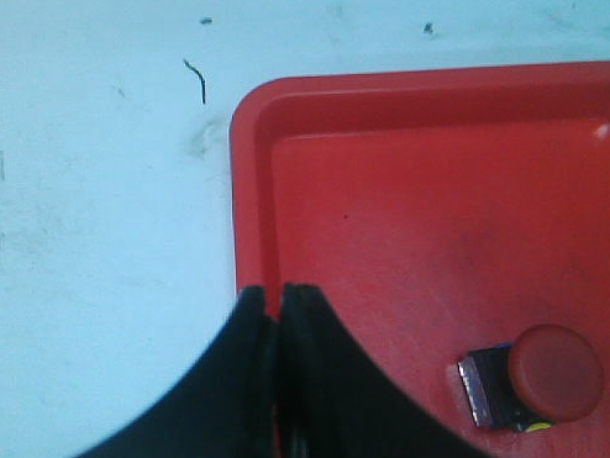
What depth would a depth sensor at the camera report for the surface at (537, 389)? Answer: Roughly 25.0 centimeters
What's the camera depth reading for the surface at (542, 83)? Answer: Roughly 35.9 centimeters
Can you measure the surface at (542, 83) to the surface at (351, 319)? Answer: Roughly 17.9 centimeters
Measure the surface at (89, 142) to the surface at (537, 389), straight line. Answer: Roughly 27.6 centimeters
Estimate the distance from the camera to the surface at (351, 319). Answer: Roughly 33.2 centimeters
